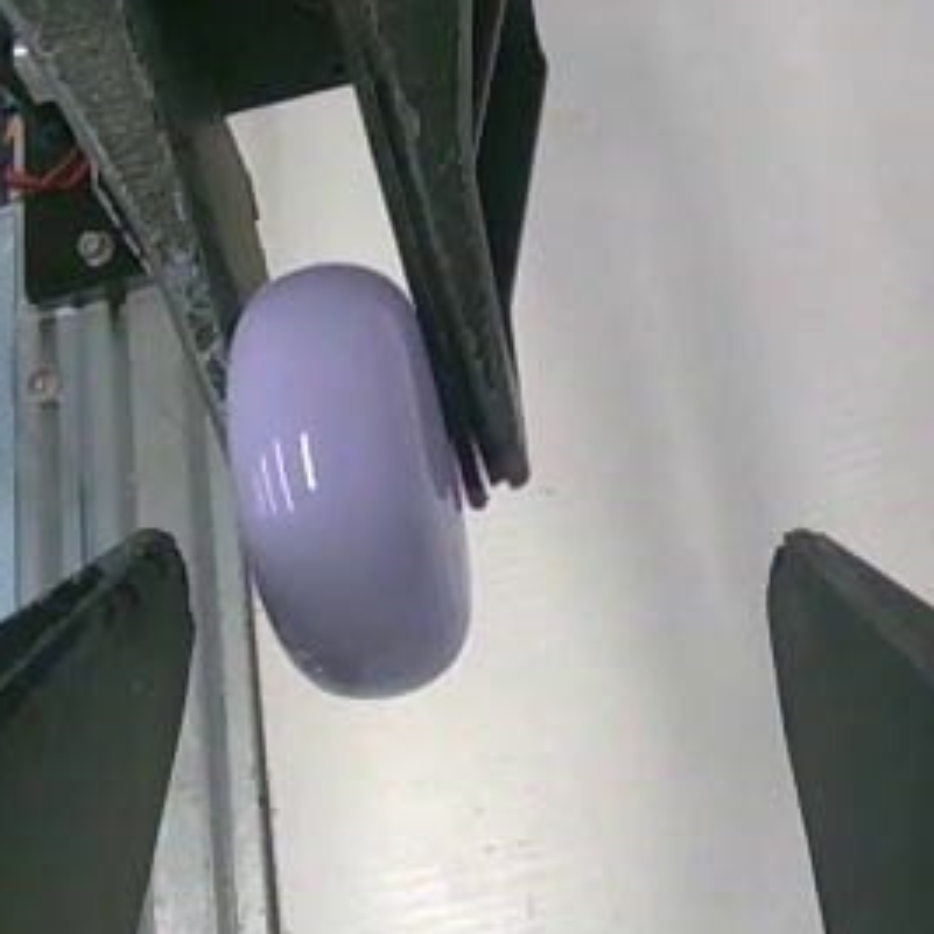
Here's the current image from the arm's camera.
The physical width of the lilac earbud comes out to 2.3 cm.
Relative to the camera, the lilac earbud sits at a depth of 13.9 cm.
